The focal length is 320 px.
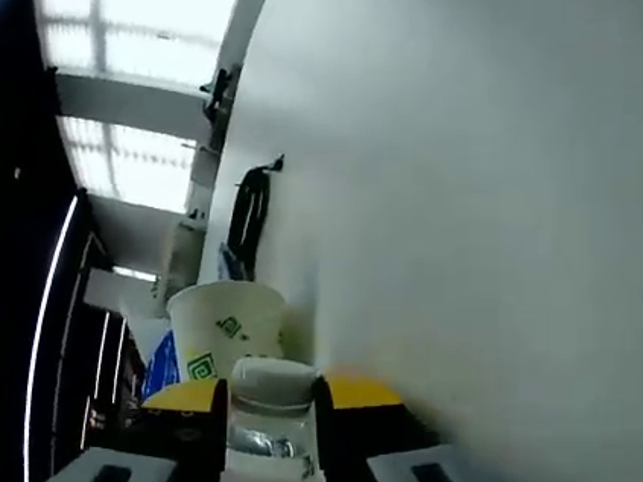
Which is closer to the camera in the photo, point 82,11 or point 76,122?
point 82,11

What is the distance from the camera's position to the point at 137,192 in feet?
13.90

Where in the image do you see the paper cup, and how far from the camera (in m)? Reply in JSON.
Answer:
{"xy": [228, 327], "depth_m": 0.167}

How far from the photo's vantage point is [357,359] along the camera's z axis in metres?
0.13

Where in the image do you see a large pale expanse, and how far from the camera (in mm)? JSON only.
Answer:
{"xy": [497, 148], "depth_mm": 86}

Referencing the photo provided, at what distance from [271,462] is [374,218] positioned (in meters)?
0.11

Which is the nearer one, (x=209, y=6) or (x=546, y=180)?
(x=546, y=180)

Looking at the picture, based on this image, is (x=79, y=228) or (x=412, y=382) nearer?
(x=412, y=382)

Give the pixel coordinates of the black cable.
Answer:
(248, 209)

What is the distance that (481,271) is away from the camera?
86 mm

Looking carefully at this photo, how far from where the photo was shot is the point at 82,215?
4.22 m

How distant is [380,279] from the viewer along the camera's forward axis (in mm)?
133

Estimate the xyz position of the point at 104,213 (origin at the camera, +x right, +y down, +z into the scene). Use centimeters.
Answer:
(-352.9, -41.9, 438.9)

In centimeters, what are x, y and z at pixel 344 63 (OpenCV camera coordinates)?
(2.0, -13.1, 21.3)

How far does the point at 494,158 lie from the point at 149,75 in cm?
328.3

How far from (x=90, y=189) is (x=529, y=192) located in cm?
556.6

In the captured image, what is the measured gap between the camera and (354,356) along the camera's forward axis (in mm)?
135

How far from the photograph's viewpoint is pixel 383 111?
153 mm

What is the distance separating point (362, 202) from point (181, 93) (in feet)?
10.30

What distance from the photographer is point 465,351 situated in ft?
0.28
